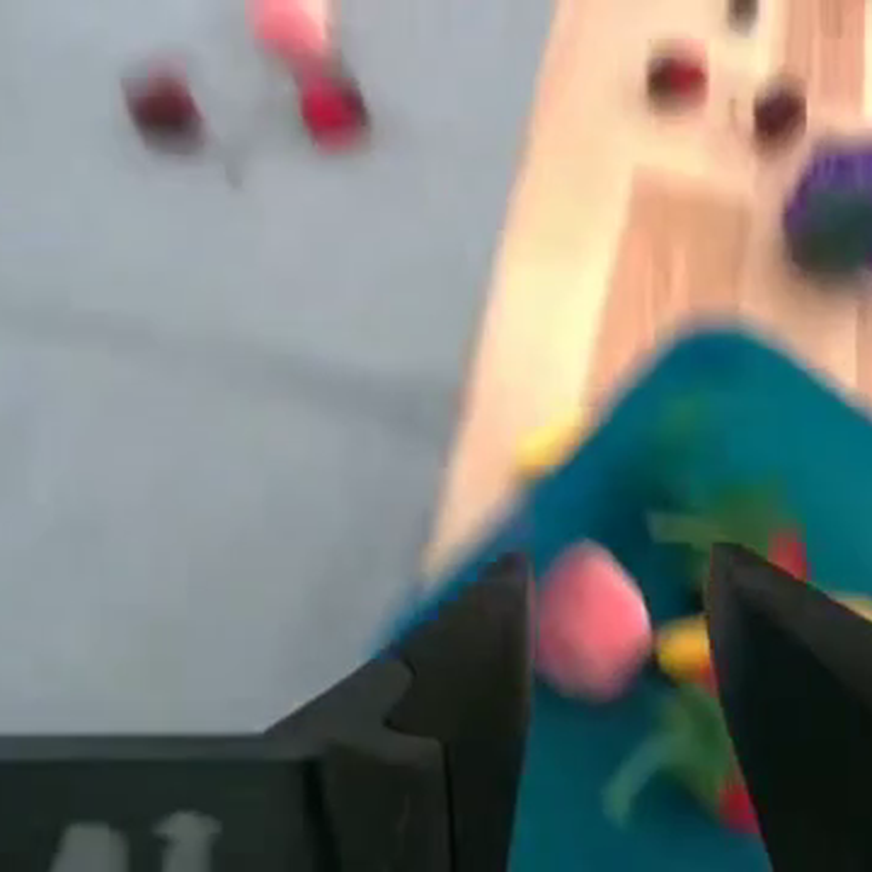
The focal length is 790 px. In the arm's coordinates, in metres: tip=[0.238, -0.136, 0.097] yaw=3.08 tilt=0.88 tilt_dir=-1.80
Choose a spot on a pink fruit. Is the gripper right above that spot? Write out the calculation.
Pink fruit: at (592, 614)
Spot straight below the gripper: (503, 723)
Error right in the picture: about 0.018 m
Error up in the picture: about 0.022 m
Picture right, in the arm's axes = (cos(yaw), sin(yaw)) = (cos(3.08), sin(3.08)) = (-0.998, 0.062)
Picture up, in the arm's axes = (-sin(yaw), cos(yaw)) = (-0.062, -0.998)
Move = error right * picture right + error up * picture up = 0.018 * (-0.998, 0.062) + 0.022 * (-0.062, -0.998) = (-0.019, -0.021) m
Goal = tip + move = (0.238, -0.136) + (-0.019, -0.021) = (0.219, -0.157) m
Length of the move = sqrt((-0.019)^2 + (-0.021)^2) = 0.028 m
Lined up (within 0.02 m)? 0.028 >= 0.02, so no
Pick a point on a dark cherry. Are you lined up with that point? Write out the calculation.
Dark cherry: at (781, 100)
Spot straight below the gripper: (503, 723)
Error right in the picture: about 0.102 m
Error up in the picture: about 0.236 m
Picture right, in the arm's axes = (cos(yaw), sin(yaw)) = (cos(3.08), sin(3.08)) = (-0.998, 0.062)
Picture up, in the arm's axes = (-sin(yaw), cos(yaw)) = (-0.062, -0.998)
Move = error right * picture right + error up * picture up = 0.102 * (-0.998, 0.062) + 0.236 * (-0.062, -0.998) = (-0.116, -0.229) m
Goal = tip + move = (0.238, -0.136) + (-0.116, -0.229) = (0.122, -0.365) m
Length of the move = sqrt((-0.116)^2 + (-0.229)^2) = 0.257 m
Lined up (within 0.02 m)? 0.257 >= 0.02, so no
